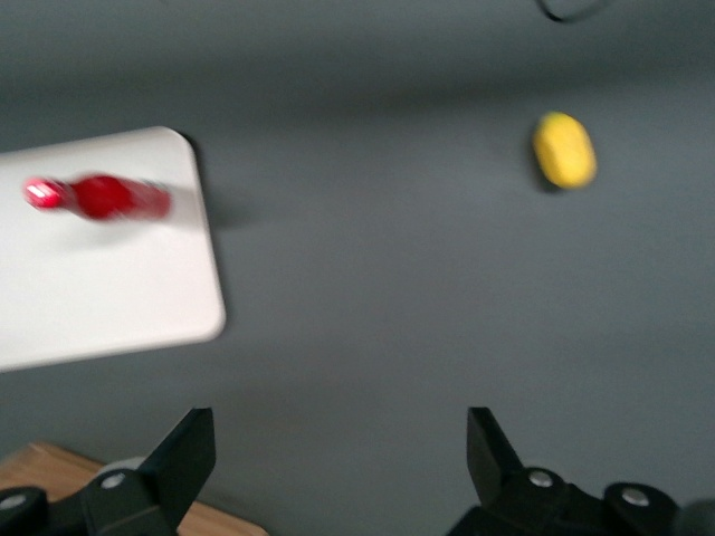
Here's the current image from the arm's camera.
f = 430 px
[request] Next, the distance between the surface at (210,162) and the surface at (177,478). I need it in inches. Digits only.
[reply] 18.7
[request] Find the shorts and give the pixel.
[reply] Not in the image
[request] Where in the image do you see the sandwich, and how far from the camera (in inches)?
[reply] Sandwich not visible
[request] What depth does the camera see the bottle at pixel (101,198) at (inches)? Digits only.
[reply] 15.7
[request] What's the depth to the surface at (606,280) (inches)? Digits only.
[reply] 20.8
